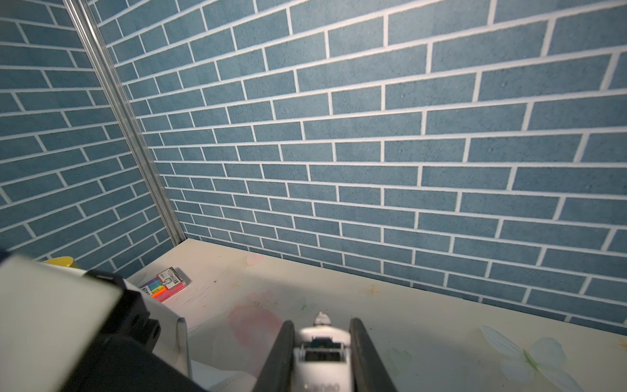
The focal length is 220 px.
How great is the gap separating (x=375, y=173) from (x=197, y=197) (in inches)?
21.85

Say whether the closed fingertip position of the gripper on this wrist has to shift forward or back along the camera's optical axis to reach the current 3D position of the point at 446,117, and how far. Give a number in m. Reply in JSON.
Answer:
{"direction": "forward", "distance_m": 0.234}

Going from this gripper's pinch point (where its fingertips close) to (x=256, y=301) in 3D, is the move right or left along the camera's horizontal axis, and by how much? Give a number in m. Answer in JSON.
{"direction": "left", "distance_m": 0.135}

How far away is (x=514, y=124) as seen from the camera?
0.987 ft

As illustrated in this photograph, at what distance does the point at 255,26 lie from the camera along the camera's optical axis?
39.6 cm

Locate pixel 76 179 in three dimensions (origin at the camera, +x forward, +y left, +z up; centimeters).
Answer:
(56.8, 62.0, 5.8)

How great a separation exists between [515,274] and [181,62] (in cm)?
77.8

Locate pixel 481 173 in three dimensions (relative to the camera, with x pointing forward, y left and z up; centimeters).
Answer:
(34.2, -25.6, 4.3)

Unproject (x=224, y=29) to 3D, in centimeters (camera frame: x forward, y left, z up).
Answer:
(42.3, 17.8, 31.1)

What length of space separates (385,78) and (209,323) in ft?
1.77

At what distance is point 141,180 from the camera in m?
0.70

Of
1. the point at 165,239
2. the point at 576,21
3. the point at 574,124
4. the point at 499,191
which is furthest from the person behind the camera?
the point at 165,239

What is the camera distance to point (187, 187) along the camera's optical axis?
0.69m

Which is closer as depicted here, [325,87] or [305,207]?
[325,87]

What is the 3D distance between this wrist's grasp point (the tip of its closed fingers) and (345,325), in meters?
0.37

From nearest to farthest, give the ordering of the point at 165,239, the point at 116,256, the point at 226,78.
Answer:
1. the point at 226,78
2. the point at 116,256
3. the point at 165,239

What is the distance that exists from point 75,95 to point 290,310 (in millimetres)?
725

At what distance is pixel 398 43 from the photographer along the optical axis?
1.040ft

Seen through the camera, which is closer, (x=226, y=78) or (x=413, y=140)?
(x=413, y=140)

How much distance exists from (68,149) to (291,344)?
792mm

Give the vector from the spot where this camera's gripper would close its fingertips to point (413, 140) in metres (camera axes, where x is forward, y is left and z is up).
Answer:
(0.268, -0.159, 0.146)

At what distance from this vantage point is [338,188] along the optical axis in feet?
1.54

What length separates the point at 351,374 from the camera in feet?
0.25

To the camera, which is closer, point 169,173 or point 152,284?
point 152,284

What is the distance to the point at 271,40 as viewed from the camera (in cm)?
39.5

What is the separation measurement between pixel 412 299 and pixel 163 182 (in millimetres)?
798

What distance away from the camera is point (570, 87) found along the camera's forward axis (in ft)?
0.87
